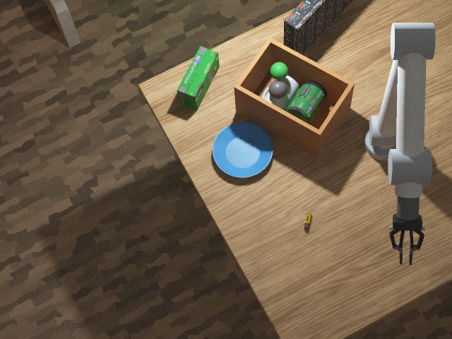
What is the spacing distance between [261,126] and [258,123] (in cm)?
1.5

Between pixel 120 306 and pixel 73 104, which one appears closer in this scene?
pixel 120 306

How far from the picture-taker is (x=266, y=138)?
3.048 metres

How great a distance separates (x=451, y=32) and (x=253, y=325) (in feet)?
4.433

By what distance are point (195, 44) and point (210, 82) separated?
114.8 centimetres

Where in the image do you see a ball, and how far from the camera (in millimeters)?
(277,89), 2977 millimeters

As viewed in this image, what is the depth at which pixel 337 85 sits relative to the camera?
298.5 centimetres

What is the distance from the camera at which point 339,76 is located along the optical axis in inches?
116.20

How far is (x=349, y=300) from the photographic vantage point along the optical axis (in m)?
2.865

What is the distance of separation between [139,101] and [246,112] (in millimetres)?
1184

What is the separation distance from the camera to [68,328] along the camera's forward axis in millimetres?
3805

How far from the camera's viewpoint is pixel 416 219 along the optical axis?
2488 mm

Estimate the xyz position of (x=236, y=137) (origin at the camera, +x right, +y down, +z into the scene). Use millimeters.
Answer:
(32, -100, 3071)

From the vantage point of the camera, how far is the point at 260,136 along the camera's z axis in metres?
3.059

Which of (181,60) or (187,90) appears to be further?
(181,60)

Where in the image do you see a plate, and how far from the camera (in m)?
[242,150], 3.055 m

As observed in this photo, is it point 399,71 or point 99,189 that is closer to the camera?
point 399,71

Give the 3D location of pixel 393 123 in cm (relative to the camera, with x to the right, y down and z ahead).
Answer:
(47.8, -13.2, 282.0)

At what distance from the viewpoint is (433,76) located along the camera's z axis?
312.8 cm
